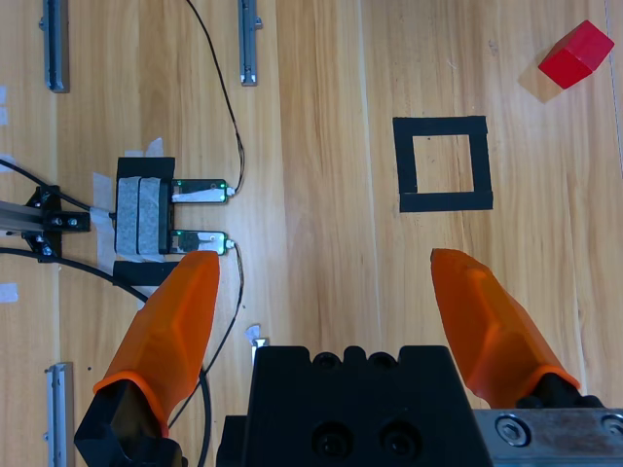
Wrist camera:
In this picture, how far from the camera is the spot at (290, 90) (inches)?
~15.6 inches
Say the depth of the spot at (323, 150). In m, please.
~0.397 metres
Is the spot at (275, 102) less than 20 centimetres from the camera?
no
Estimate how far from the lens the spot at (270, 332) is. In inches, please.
~15.1 inches
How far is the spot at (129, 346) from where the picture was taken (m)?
~0.092 metres
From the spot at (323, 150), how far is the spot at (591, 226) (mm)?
~304 millimetres
